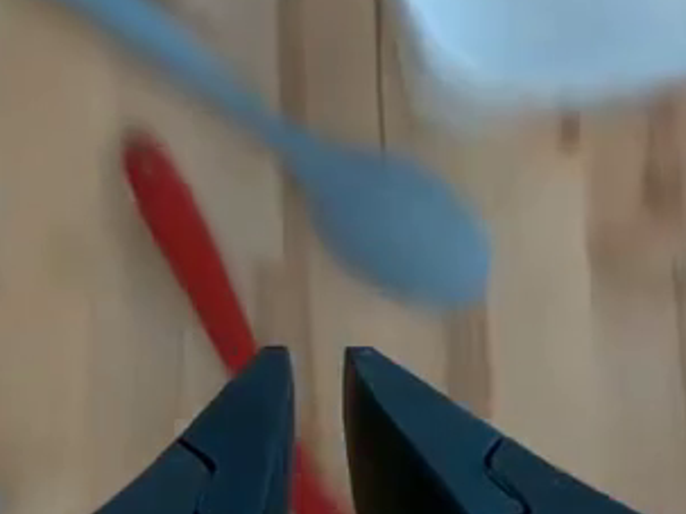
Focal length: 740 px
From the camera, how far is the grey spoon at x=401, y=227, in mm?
326
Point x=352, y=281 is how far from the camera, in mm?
322
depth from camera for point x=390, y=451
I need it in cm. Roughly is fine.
8
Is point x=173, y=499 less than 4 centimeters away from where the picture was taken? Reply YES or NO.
NO
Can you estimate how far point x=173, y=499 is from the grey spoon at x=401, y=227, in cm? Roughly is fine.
27
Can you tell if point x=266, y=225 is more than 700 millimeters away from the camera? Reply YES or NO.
NO
